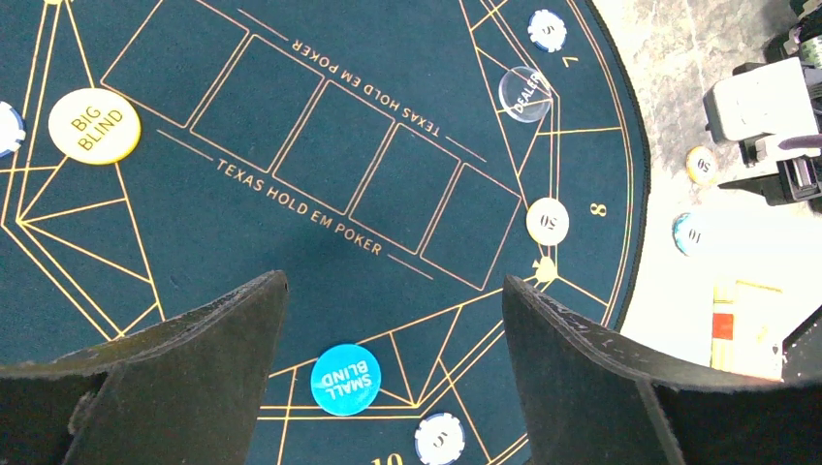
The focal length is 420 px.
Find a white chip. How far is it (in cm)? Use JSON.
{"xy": [440, 433], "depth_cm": 31.7}
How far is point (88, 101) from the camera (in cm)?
27.2
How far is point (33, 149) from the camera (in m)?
0.264
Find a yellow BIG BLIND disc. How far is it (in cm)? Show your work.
Position in the image: (95, 130)
Endpoints: (94, 88), (94, 164)
Span in pixels = 164 - 88 = 76 px
Actual span ≈ 5.1 cm
Depth = focal length × actual span / span in pixels = 420 × 5.1 / 76 = 28.2 cm
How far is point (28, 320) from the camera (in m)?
0.254
